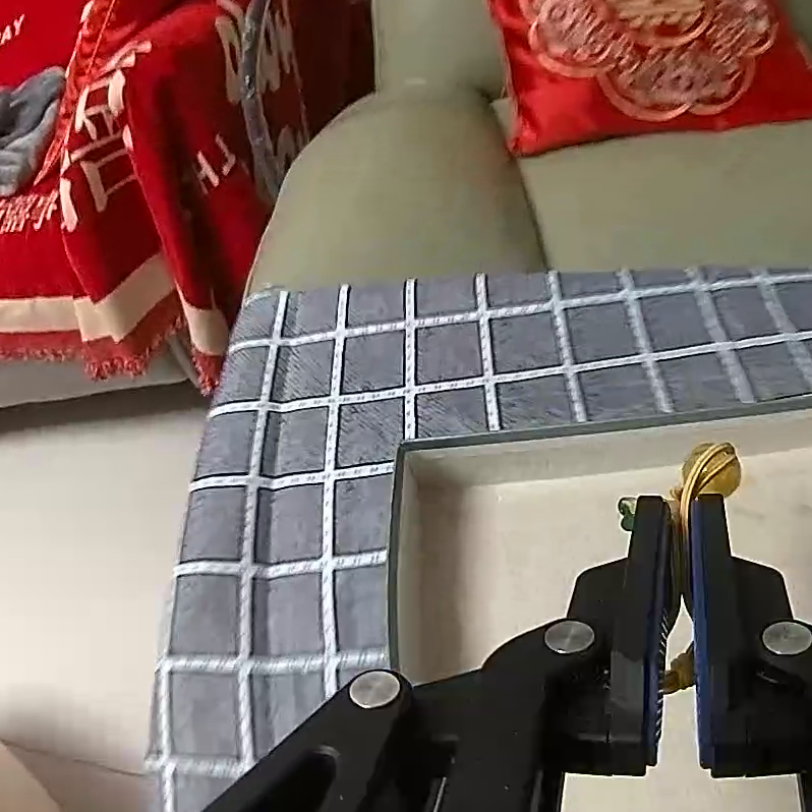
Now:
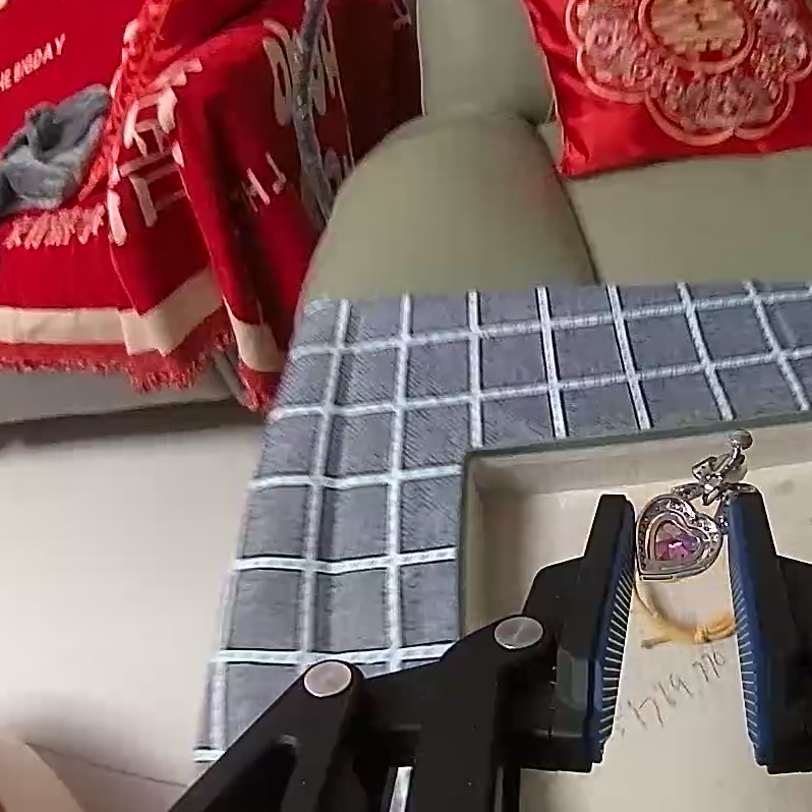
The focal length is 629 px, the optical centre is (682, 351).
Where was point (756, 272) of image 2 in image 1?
[706, 256]
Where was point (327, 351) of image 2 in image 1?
[264, 344]
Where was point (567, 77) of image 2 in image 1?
[521, 52]
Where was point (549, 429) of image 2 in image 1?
[483, 424]
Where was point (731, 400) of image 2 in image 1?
[671, 393]
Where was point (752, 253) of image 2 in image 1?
[703, 236]
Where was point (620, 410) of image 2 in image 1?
[555, 404]
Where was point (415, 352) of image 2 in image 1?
[351, 345]
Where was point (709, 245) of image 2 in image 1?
[661, 225]
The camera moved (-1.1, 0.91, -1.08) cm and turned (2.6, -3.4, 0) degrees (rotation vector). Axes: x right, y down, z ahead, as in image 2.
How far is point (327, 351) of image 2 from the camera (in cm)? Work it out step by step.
Match in image 1: (264, 344)
Lens distortion: too large to triangulate
Estimated depth ≈ 30.0 cm
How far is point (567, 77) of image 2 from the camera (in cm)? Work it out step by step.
Match in image 1: (521, 52)
Lens distortion: too large to triangulate
Estimated depth ≈ 67.7 cm
